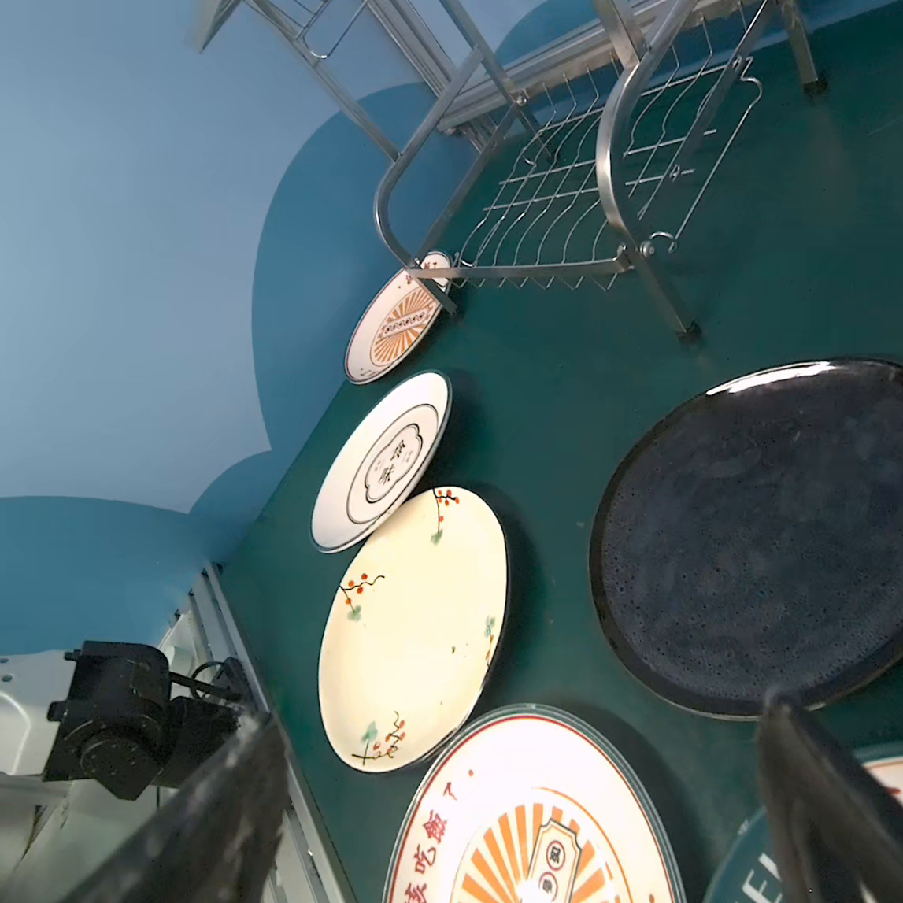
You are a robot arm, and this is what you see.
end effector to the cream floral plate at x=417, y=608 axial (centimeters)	25.3
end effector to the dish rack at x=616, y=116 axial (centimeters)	28.1
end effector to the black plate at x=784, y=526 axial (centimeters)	15.6
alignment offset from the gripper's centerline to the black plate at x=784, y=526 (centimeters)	right: 14.2, then down: 7.2
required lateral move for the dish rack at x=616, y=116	right
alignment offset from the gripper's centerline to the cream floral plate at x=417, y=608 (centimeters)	left: 6.7, then down: 21.4
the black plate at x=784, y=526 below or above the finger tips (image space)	above
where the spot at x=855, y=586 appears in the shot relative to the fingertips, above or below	above
